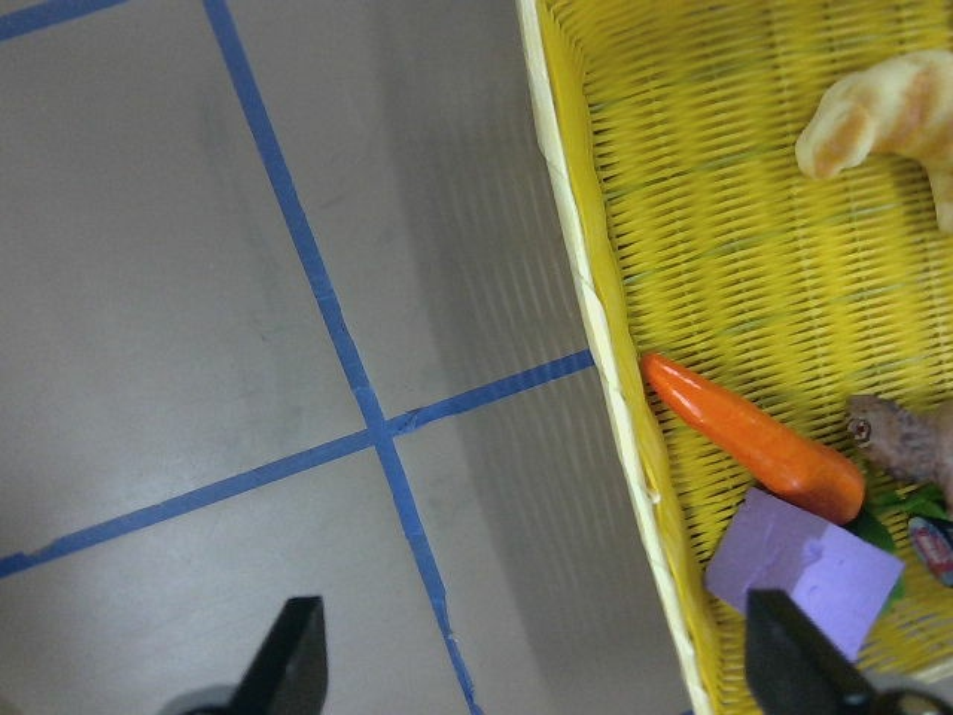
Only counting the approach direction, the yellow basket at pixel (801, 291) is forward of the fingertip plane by 0.227 metres.
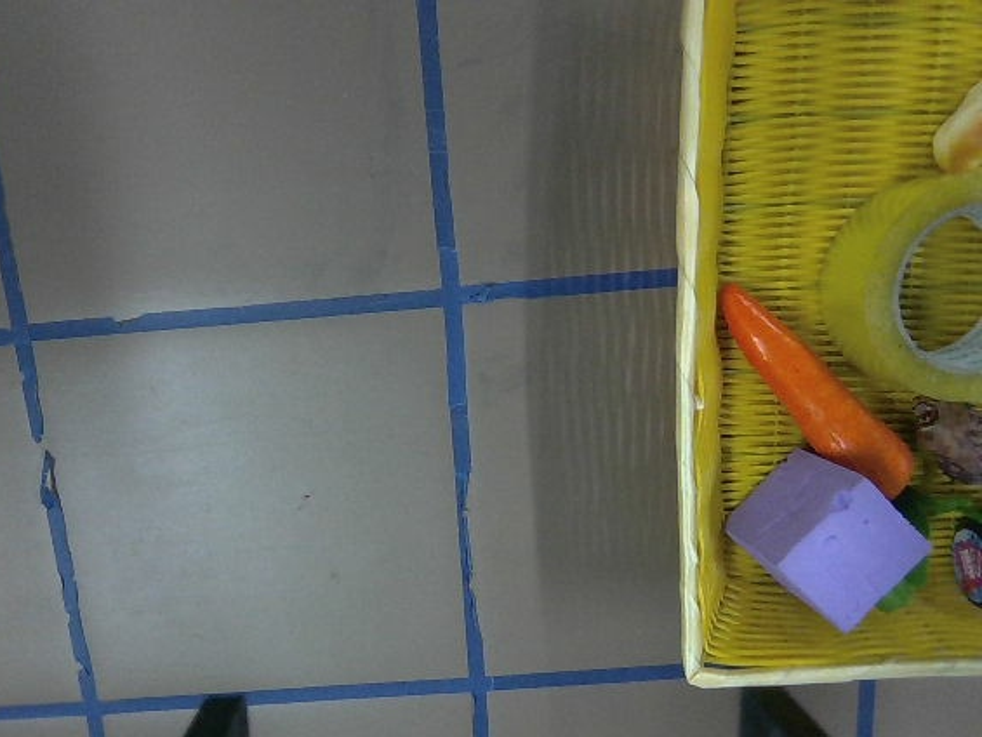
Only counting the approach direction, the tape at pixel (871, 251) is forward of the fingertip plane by 0.250 metres.
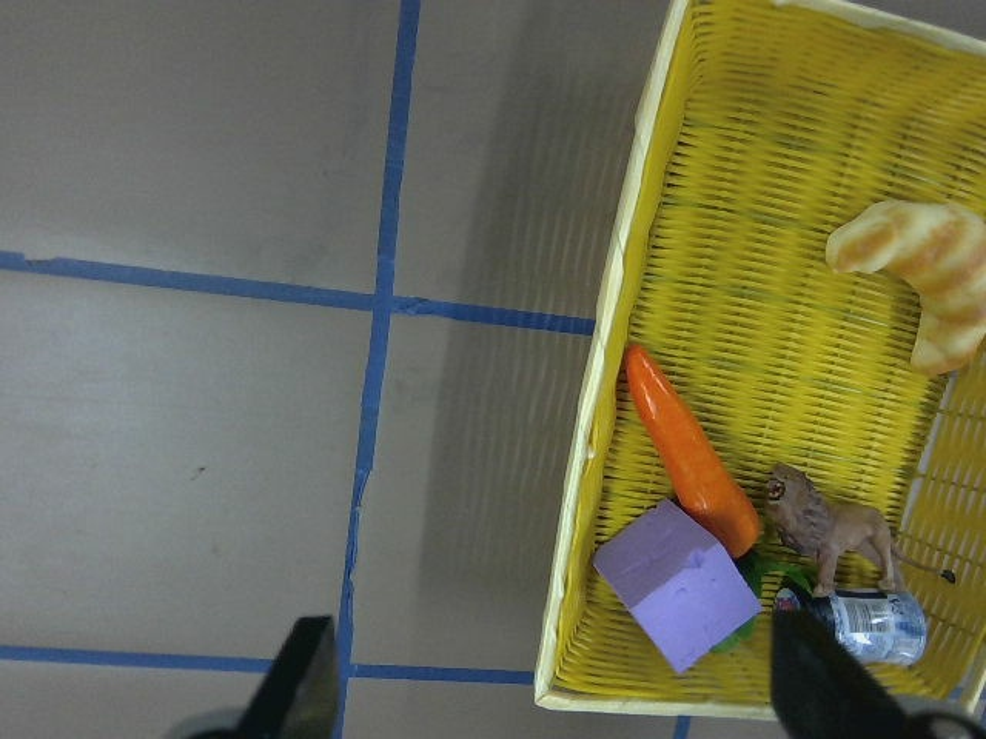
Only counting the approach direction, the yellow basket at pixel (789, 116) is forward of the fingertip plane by 0.262 metres.
